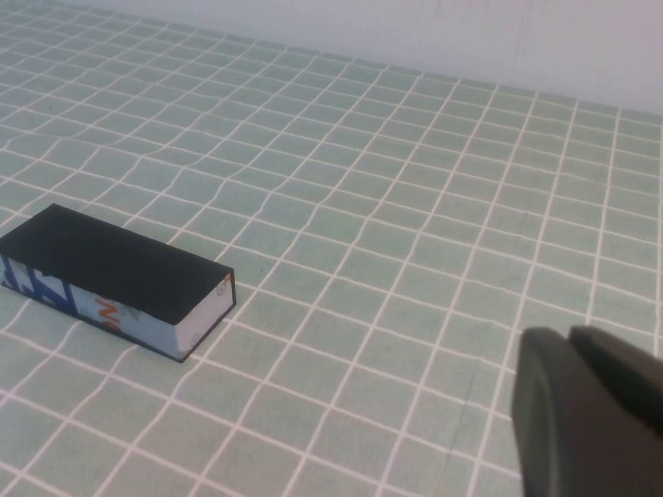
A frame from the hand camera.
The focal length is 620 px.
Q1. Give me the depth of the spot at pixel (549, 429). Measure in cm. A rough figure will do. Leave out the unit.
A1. 9

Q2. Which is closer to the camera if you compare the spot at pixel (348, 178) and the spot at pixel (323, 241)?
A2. spot at pixel (323, 241)

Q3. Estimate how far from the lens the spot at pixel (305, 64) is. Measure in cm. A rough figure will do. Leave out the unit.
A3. 84

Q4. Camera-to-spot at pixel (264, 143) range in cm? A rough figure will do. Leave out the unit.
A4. 67

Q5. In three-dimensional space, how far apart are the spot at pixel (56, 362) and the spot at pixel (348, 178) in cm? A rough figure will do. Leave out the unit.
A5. 32

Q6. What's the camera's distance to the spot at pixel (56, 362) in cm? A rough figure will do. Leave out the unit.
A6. 43

